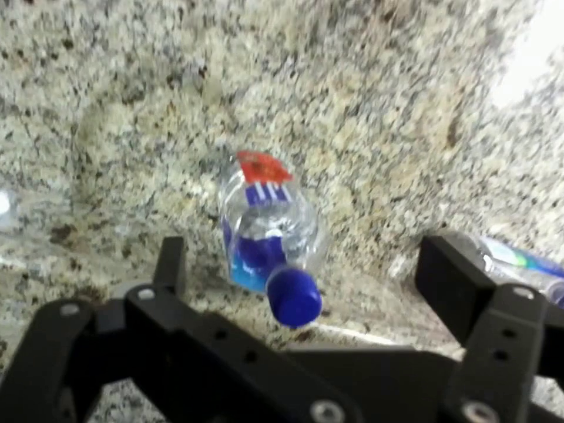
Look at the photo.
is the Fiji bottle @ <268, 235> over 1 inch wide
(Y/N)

Y

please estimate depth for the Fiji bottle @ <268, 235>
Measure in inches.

roughly 11.4 inches

